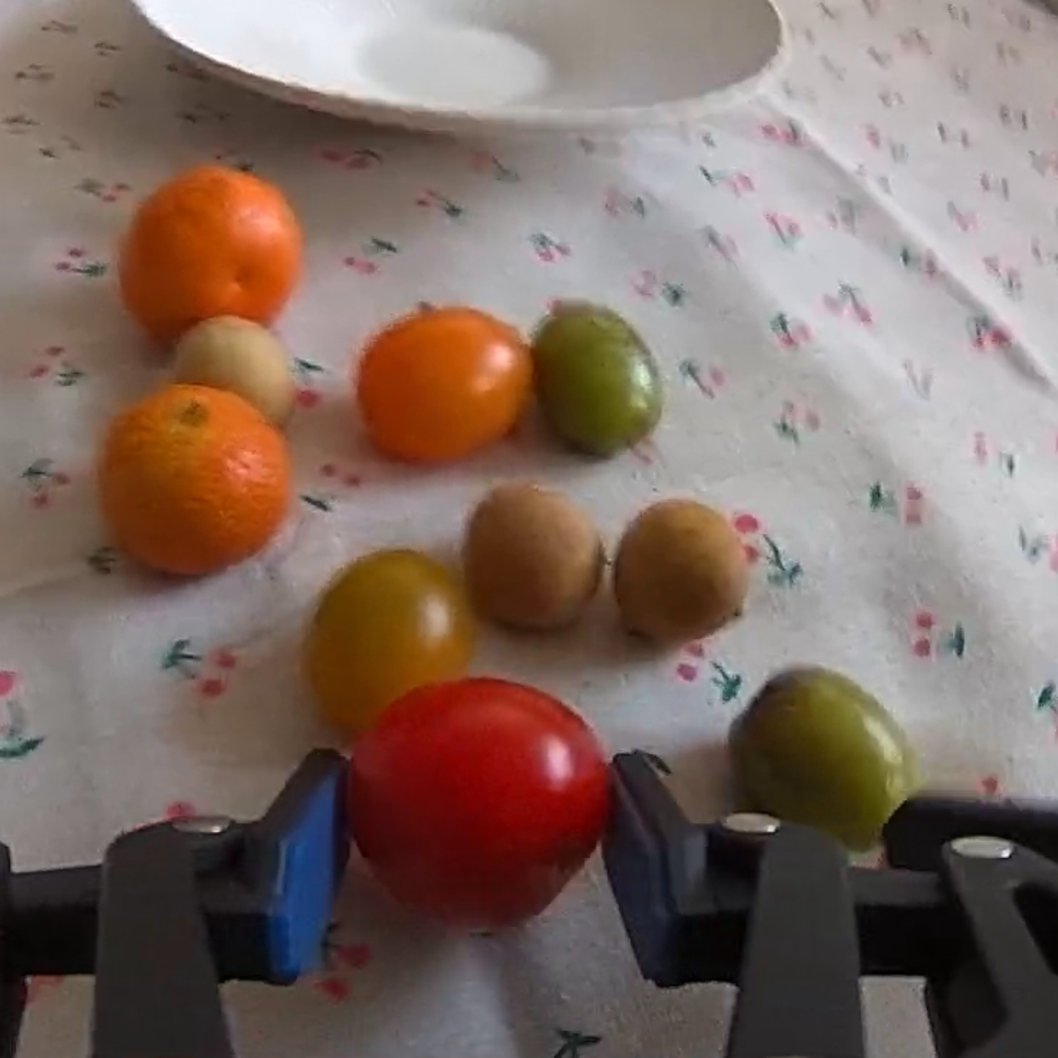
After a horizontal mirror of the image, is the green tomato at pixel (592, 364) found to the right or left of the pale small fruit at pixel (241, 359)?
left
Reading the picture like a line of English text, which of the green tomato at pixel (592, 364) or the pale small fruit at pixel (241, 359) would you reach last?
the green tomato
